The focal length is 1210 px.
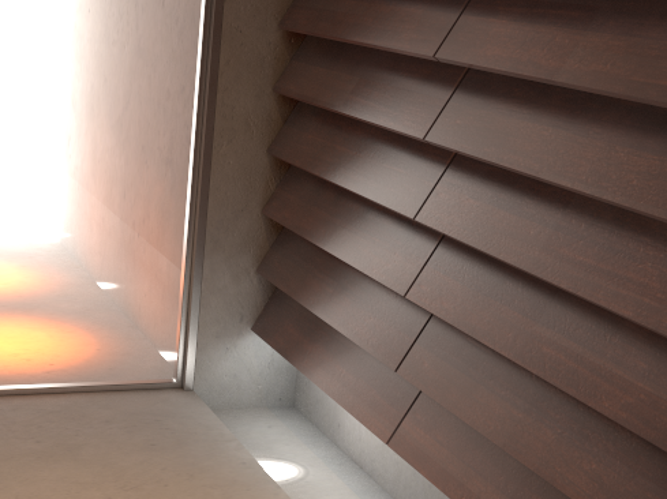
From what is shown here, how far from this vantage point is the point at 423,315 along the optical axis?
9.71 ft

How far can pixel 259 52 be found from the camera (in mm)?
3641

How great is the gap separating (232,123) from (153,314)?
636 mm

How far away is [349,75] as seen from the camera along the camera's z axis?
330cm

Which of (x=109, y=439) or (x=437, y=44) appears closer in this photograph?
(x=437, y=44)

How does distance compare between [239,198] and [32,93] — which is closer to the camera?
[32,93]

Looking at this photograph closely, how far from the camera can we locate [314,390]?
3.82 m

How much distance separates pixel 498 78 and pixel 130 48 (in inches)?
50.1

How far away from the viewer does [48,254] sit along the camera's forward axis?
356 cm

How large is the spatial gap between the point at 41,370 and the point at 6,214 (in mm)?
489

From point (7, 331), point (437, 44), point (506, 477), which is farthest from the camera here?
point (7, 331)

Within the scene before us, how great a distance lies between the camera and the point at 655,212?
207 centimetres

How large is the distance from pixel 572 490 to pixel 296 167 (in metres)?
1.71

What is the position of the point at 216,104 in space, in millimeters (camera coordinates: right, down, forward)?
(-349, -432, 3624)

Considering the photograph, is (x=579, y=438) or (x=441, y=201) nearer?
(x=579, y=438)

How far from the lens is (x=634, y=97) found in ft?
6.96

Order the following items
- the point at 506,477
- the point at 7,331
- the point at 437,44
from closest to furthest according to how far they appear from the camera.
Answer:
the point at 506,477 < the point at 437,44 < the point at 7,331

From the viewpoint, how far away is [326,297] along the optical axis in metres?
3.37

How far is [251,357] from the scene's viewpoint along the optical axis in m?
3.87

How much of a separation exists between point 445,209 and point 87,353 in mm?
1414

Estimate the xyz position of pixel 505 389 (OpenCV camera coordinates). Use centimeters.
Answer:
(37, 30, 258)

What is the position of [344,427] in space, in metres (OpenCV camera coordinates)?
(0.03, 0.53, 3.61)

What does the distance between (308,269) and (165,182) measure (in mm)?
518
